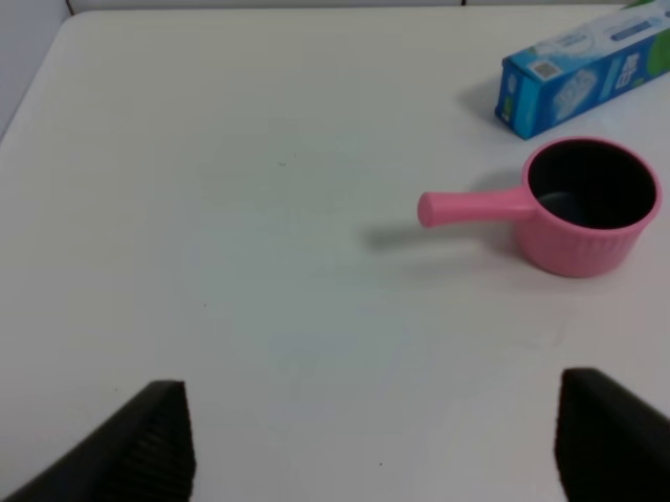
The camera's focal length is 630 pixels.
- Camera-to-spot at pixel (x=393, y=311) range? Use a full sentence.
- Seen from the camera, the spot at pixel (x=393, y=311) lies at a depth of 42.9 cm.
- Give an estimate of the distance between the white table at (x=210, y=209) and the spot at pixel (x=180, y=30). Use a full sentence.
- The straight-line distance between the white table at (x=210, y=209) and the spot at pixel (x=180, y=30) is 24.5 cm.
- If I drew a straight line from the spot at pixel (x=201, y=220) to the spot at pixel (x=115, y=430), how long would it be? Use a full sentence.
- From the spot at pixel (x=201, y=220) to the spot at pixel (x=115, y=430) it is 39.0 cm.
